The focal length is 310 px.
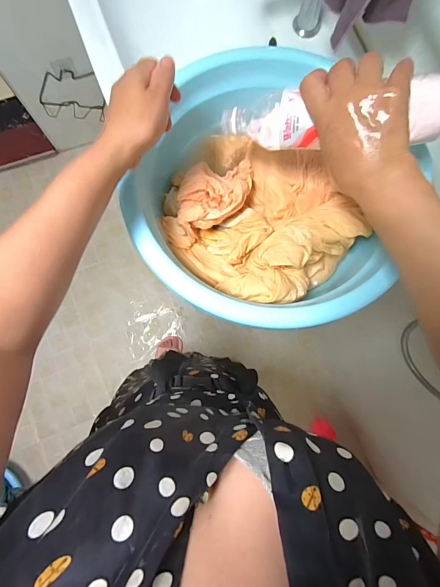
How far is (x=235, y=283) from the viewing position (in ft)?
1.363

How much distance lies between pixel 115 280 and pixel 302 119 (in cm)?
110.8

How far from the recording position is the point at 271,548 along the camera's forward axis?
0.183m

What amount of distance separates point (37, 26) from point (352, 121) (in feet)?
3.615

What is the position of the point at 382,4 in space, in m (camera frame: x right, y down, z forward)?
(0.218, -0.387, 0.418)

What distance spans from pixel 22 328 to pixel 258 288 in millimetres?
267

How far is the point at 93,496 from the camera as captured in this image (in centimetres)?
17.2

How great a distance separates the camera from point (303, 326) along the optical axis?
366 mm

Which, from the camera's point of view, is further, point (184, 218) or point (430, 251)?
point (184, 218)

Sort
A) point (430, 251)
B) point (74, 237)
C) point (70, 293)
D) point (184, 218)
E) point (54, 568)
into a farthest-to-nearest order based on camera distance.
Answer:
point (70, 293), point (184, 218), point (74, 237), point (430, 251), point (54, 568)

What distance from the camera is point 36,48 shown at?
36.52 inches

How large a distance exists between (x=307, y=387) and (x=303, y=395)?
1.33 inches

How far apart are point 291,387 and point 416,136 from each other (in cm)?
115.6

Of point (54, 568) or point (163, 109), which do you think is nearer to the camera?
point (54, 568)

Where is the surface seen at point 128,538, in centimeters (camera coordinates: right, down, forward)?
(-5.1, 13.6, 17.3)

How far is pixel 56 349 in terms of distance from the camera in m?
1.209

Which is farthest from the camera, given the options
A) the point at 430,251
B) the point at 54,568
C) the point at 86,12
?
the point at 86,12

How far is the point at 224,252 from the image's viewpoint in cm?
45.5

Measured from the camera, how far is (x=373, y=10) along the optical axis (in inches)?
16.90

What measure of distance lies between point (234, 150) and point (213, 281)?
0.219 m

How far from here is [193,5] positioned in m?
0.656

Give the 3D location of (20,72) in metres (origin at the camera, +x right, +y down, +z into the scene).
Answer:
(-0.614, -0.682, 0.962)

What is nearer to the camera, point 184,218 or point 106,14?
point 184,218
